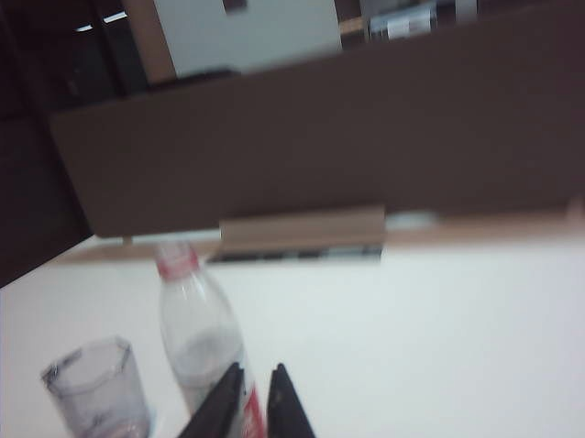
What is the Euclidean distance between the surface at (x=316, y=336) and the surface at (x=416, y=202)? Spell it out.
fourteen inches
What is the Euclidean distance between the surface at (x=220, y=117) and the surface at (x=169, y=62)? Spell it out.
sixty-six inches
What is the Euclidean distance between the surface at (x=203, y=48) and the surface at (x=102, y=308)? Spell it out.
seventy-one inches
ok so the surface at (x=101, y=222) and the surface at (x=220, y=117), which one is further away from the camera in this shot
the surface at (x=101, y=222)
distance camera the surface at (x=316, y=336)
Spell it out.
twenty-two inches
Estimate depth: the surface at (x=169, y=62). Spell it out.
ninety inches
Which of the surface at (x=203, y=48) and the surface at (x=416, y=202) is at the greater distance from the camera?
the surface at (x=203, y=48)
